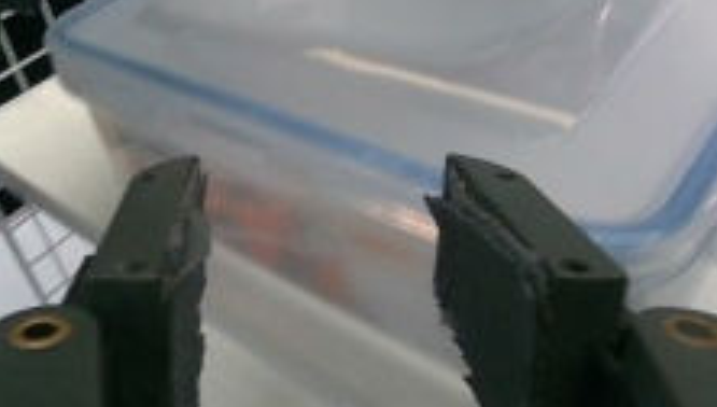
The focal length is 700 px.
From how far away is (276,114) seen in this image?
16.5 cm

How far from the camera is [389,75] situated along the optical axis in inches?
6.82

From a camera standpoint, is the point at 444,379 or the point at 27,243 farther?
the point at 27,243

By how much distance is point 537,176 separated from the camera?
0.462ft

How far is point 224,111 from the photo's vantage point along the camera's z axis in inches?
6.72

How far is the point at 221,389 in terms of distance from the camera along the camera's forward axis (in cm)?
40.9

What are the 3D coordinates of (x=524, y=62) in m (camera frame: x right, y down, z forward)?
(0.039, -0.034, 0.172)

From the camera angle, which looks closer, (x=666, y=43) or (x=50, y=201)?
(x=666, y=43)

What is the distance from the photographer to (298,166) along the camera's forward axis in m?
0.16

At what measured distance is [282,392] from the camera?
15.87 inches

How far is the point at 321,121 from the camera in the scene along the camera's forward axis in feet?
0.53

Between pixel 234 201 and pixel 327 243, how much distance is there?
0.115 ft

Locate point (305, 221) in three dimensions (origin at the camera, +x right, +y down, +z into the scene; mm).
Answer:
(-14, 4, 175)

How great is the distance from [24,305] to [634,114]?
0.46 meters

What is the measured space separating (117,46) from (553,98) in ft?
0.40

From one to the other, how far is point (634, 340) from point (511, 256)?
0.051 ft

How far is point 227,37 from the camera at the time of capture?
0.650ft

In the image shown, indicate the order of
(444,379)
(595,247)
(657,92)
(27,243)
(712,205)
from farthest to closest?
(27,243) → (444,379) → (657,92) → (712,205) → (595,247)

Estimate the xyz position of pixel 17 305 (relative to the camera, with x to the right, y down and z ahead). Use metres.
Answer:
(-0.251, 0.076, 0.493)

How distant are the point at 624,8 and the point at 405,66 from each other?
2.30 inches

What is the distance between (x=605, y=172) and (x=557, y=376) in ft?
0.23

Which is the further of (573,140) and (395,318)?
(395,318)

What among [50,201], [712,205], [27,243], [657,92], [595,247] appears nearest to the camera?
[595,247]
